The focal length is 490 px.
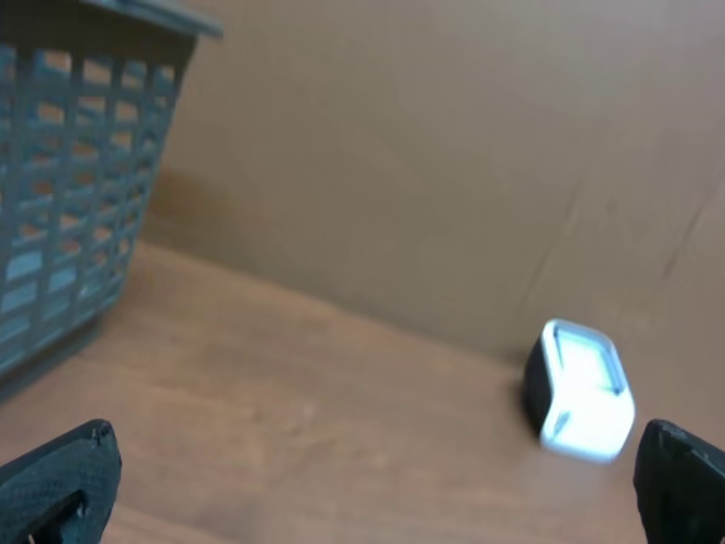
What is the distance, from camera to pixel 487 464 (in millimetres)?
441

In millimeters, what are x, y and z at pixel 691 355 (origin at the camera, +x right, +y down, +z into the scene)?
(426, 109, 622)

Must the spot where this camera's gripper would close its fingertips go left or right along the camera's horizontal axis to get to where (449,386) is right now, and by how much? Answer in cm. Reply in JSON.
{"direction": "right", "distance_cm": 9.8}

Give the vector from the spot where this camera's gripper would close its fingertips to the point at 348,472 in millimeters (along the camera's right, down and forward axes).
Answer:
(-12, 123, 287)

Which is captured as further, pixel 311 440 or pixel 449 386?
pixel 449 386

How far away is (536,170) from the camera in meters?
0.58

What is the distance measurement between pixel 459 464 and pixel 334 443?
114mm

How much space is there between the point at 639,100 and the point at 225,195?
0.51 metres

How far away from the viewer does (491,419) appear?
0.51 m

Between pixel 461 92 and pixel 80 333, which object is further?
pixel 461 92

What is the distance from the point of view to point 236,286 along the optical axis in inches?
24.31

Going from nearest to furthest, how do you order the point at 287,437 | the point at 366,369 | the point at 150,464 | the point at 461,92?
the point at 150,464 → the point at 287,437 → the point at 366,369 → the point at 461,92

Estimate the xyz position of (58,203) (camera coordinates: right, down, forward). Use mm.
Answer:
(-183, -41, 296)

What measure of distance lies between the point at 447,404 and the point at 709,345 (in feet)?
1.22

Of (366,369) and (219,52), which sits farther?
(219,52)

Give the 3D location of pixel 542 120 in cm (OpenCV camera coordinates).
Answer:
(20.9, -17.6, 56.2)

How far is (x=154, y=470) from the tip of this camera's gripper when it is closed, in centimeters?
29.2

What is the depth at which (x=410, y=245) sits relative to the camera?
24.92 inches

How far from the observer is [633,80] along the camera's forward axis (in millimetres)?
536

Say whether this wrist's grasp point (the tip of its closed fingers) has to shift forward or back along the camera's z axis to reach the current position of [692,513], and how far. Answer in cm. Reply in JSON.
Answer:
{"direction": "back", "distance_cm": 2.2}

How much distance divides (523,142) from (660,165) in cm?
16.0

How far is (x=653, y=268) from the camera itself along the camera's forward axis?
59.5 centimetres

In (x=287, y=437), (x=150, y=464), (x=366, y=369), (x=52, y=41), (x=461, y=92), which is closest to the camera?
(x=52, y=41)

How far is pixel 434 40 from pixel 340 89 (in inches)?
4.80

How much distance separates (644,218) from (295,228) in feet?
1.42

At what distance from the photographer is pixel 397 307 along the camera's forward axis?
0.66 meters

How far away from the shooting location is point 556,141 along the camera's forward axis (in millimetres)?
567
